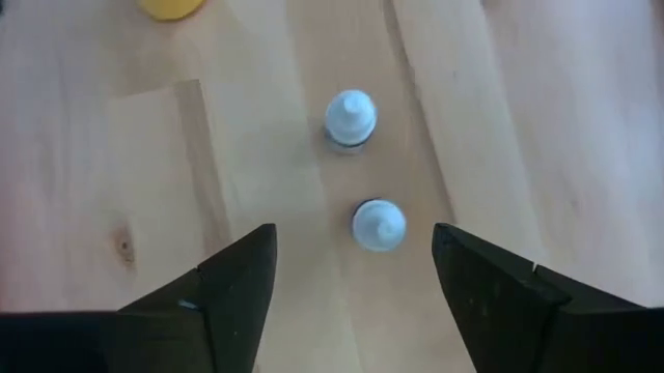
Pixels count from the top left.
camera depth of the white cap located at (x=351, y=109): 10.7 centimetres
Up/down to aim the jaws at the white cap located at (x=351, y=109) (camera frame): up
the white cap located at (x=351, y=109) L-R distance from jaws: left: 0.4 centimetres
